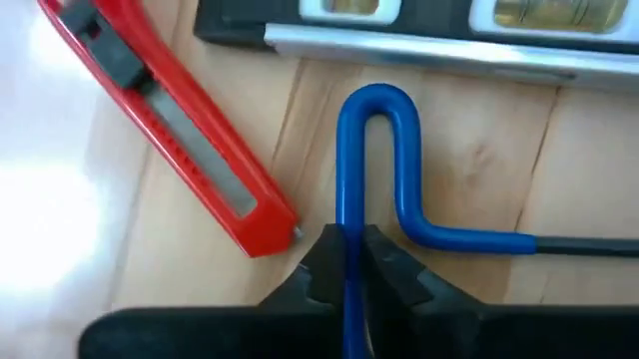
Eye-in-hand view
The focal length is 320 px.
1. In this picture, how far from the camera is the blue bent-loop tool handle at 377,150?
The blue bent-loop tool handle at 377,150 sits about 10.7 centimeters away.
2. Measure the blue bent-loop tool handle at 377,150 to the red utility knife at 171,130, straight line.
Straight line: 7.7 centimeters.
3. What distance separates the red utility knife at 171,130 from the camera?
Close to 12.1 centimeters.
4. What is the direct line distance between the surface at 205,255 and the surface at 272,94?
Approximately 6.7 centimeters.
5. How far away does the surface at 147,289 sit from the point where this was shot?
It's roughly 13.3 centimeters from the lens.
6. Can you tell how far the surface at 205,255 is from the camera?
It's roughly 12.6 centimeters from the lens.
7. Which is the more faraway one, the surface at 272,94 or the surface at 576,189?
Probably the surface at 272,94.
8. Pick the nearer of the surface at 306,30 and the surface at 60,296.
Closer: the surface at 306,30
